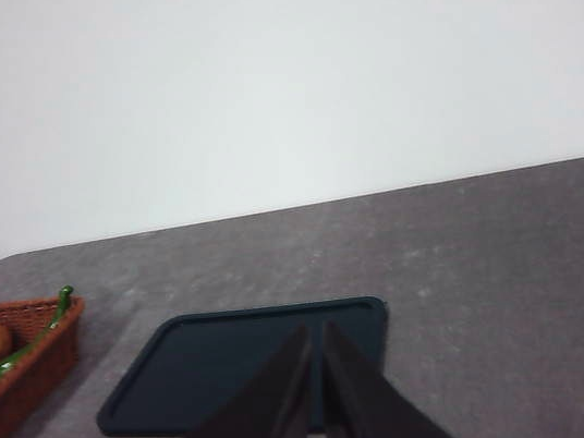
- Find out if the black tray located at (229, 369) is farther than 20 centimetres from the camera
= Yes.
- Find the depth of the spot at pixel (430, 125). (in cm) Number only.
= 69.8
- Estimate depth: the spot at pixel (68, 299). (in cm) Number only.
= 56.1
